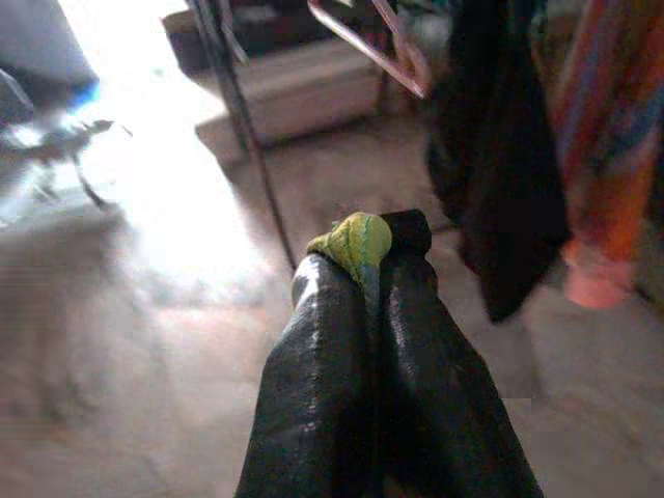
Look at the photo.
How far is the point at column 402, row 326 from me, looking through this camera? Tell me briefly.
Its depth is about 0.067m.
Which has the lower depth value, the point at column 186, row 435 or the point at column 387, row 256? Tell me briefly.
The point at column 387, row 256, I think.
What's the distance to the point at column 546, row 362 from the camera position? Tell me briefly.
Looks like 0.826m.
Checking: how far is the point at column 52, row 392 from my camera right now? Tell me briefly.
About 0.912m.
